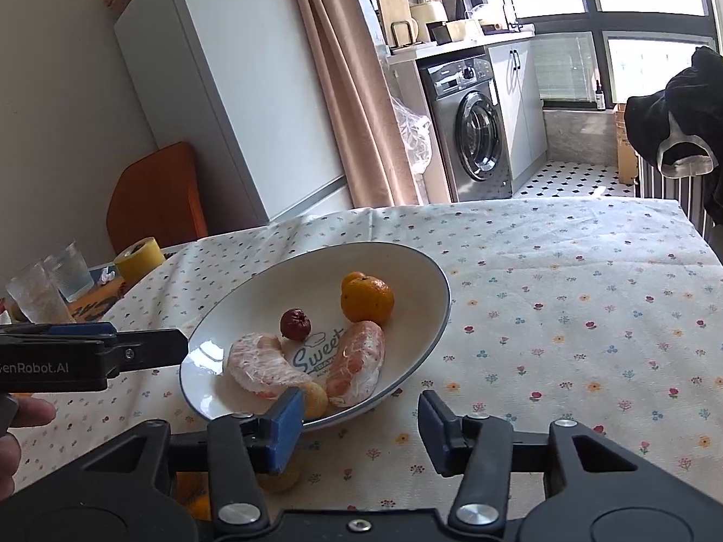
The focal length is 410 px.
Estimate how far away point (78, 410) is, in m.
0.337
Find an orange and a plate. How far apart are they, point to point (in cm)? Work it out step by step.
Orange: at (367, 297), depth ≈ 29.7 cm
Plate: at (306, 282), depth ≈ 36.6 cm
Gap across the image ≈ 5.5 cm
Depth gap = 36.6 - 29.7 = 6.9 cm
Distance = √(gap across the image² + depth gap²) = √(5.5² + 6.9²) = 8.8 cm
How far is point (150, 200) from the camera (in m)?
1.143
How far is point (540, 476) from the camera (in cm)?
17.9
